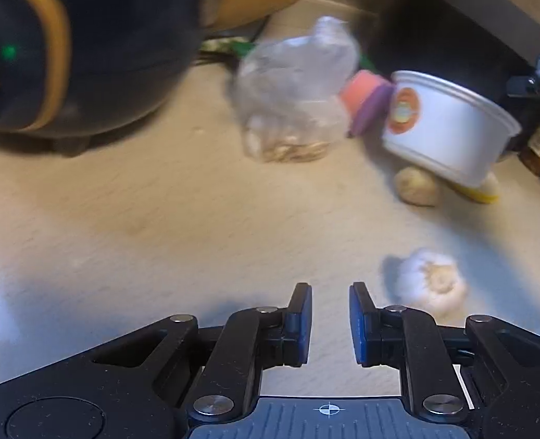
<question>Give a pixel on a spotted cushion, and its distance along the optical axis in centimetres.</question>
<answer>I'd need a view that shows the spotted cushion, and this one doesn't.</answer>
<question>How far from the camera would you say the counter at (x=129, y=218) is? Use a full sentence.</question>
<answer>The distance between the lens and the counter at (x=129, y=218) is 24.2 cm.</answer>
